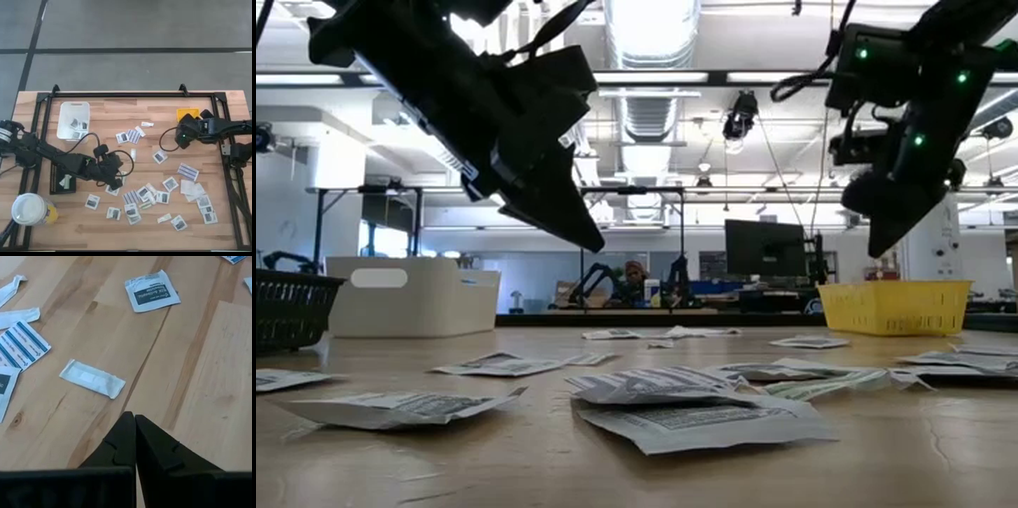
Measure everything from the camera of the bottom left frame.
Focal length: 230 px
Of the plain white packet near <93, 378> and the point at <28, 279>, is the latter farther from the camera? yes
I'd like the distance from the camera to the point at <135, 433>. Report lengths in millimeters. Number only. 84
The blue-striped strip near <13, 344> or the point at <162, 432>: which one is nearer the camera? point at <162, 432>
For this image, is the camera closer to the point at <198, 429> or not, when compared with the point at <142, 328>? yes
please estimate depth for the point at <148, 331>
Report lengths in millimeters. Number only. 231
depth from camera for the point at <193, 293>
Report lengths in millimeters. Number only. 252
